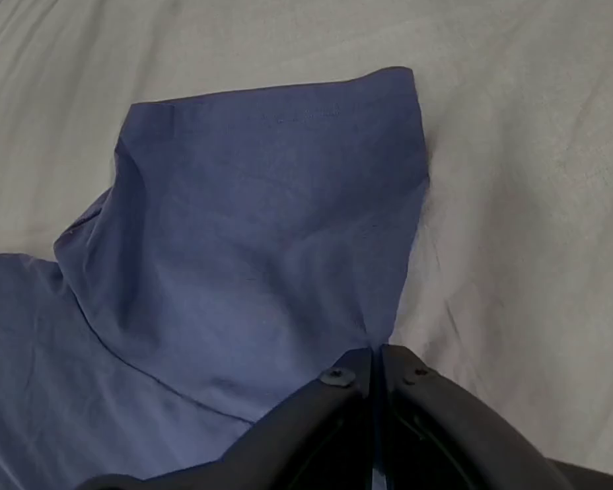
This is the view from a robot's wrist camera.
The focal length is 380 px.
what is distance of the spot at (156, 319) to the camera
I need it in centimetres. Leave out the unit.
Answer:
18.3
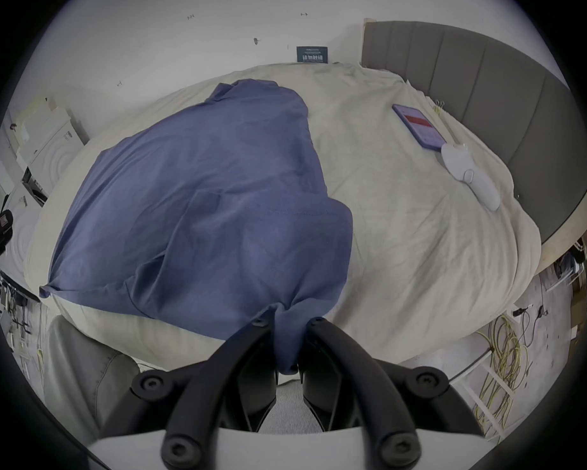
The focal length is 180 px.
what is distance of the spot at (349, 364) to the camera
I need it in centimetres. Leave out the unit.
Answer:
5.5
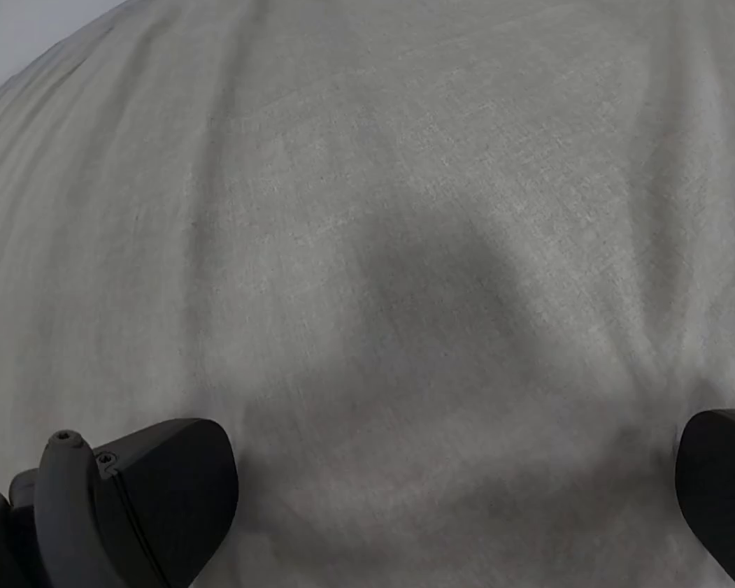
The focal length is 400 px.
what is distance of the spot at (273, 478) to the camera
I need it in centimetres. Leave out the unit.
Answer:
8.7
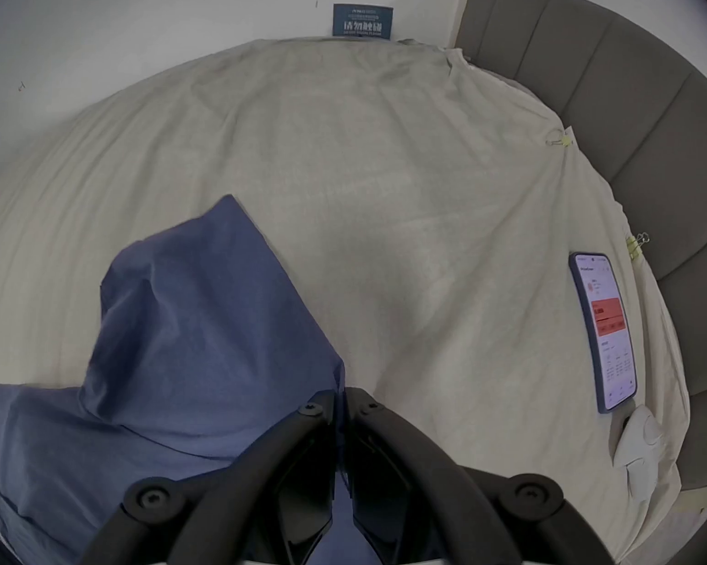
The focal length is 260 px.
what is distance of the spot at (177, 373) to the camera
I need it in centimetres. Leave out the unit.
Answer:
14.3
